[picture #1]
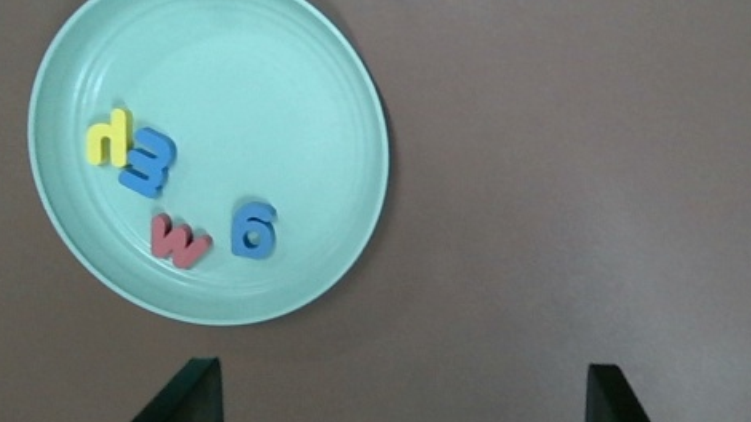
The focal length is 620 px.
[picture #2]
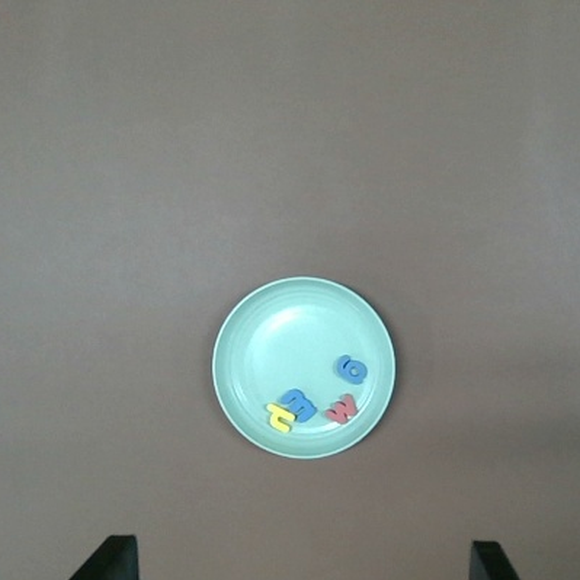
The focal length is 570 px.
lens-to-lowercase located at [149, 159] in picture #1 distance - 0.354 m
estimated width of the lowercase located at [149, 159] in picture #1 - 0.024 m
